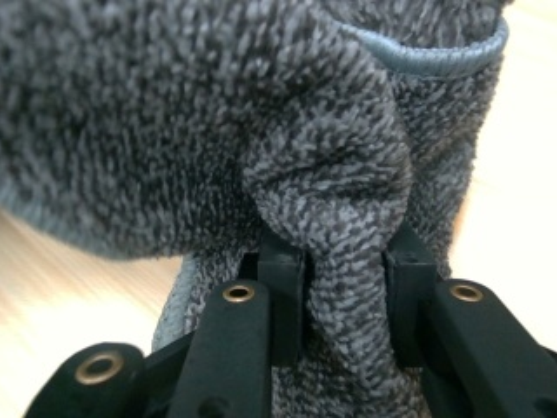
Order the fuzzy grey towel cloth near (331, 175) and point (133, 330) by distance to the camera: which is closest?

The fuzzy grey towel cloth near (331, 175).

Need the closer of point (523, 380) and point (9, 347) to the camera.

Point (523, 380).

Estimate the camera's range to point (509, 195). Give it in inches.

7.4 inches.

How far is point (133, 330) to the fuzzy grey towel cloth near (331, 175)? Give it in inches.

6.1 inches.

Give the depth of point (446, 343) relative to the camera. Give it in inches.

2.4 inches.

